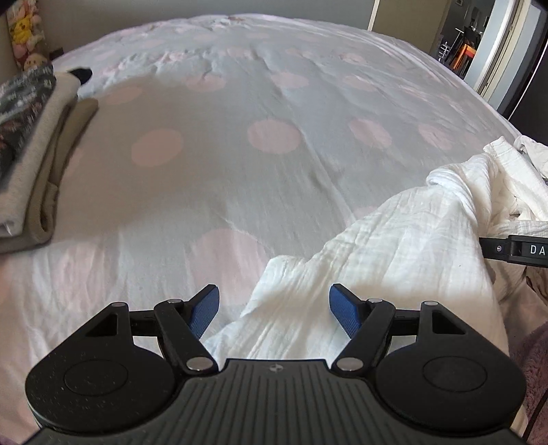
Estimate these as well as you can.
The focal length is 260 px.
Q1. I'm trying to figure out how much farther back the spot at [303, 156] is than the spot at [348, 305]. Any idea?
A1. 19.0cm

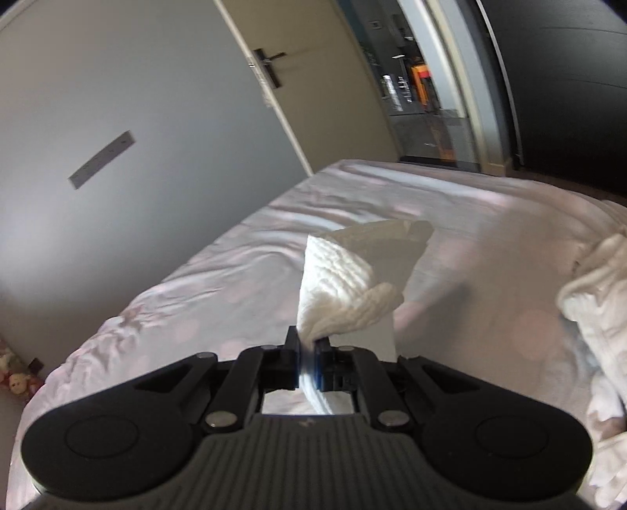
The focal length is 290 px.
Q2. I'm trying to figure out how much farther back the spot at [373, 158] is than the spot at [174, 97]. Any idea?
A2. 57.2cm

